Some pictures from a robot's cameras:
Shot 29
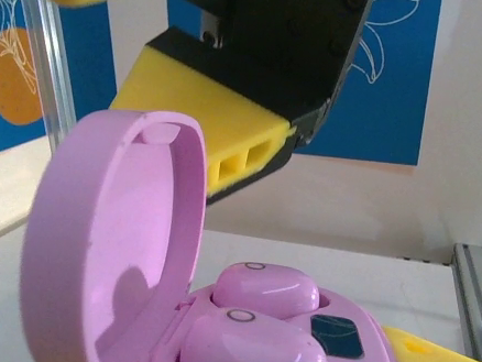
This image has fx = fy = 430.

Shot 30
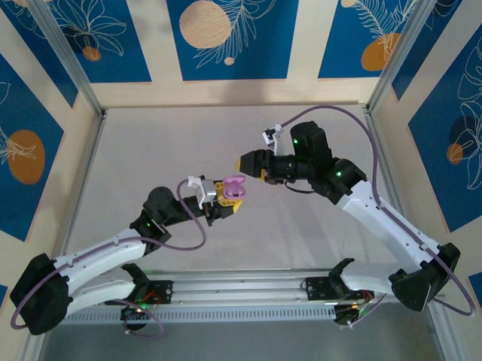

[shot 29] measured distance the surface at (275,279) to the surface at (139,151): 3.6 cm
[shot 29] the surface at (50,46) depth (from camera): 78.7 cm
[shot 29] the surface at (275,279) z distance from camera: 8.3 cm
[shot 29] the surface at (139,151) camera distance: 6.7 cm
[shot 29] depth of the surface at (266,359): 5.6 cm
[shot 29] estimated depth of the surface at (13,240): 71.2 cm
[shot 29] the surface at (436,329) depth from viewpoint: 49.0 cm
